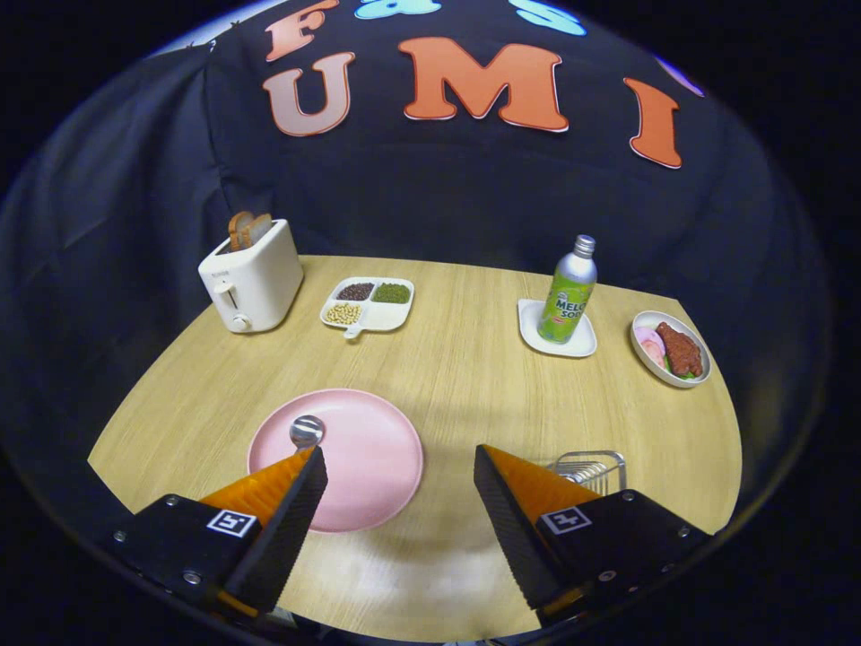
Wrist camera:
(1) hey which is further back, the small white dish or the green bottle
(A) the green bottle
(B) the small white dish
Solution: B
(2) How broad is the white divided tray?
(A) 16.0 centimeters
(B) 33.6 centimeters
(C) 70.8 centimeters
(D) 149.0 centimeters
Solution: A
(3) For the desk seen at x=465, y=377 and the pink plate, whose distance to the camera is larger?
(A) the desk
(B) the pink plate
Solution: A
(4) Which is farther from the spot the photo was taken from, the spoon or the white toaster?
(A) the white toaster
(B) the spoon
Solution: A
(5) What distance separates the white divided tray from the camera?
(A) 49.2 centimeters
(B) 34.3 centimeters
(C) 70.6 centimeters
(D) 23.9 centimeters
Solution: A
